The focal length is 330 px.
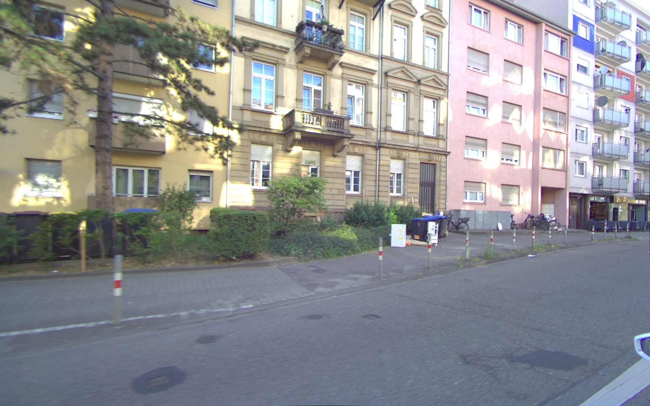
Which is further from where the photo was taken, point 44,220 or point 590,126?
point 590,126

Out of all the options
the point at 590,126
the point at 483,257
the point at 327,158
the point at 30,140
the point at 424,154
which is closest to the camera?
the point at 483,257

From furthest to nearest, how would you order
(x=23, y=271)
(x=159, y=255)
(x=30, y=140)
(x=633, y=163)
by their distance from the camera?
(x=633, y=163) → (x=30, y=140) → (x=159, y=255) → (x=23, y=271)

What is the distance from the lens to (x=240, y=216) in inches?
327

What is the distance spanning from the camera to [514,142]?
24.9 meters

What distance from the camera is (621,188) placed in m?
29.8

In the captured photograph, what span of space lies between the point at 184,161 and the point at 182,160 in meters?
0.09

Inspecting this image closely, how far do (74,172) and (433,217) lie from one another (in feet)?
48.4

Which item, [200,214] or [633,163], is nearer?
[200,214]

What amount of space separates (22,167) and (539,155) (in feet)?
100

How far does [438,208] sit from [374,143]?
5.93m

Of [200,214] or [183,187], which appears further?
[200,214]

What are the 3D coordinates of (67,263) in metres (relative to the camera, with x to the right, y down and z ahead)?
(-5.53, 1.18, 7.09)

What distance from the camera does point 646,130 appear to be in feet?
107

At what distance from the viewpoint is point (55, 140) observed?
1226 centimetres

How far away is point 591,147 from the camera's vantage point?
28.9 meters

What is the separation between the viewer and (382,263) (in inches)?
363

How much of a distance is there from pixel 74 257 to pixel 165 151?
7.58m

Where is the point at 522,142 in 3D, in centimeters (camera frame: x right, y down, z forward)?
(1470, -457, 2509)

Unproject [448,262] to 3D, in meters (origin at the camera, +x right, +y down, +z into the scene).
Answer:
(3.53, 1.60, 9.69)

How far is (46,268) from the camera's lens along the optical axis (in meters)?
6.78

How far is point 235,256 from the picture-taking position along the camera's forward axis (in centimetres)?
834

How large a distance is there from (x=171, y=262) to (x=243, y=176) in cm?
818
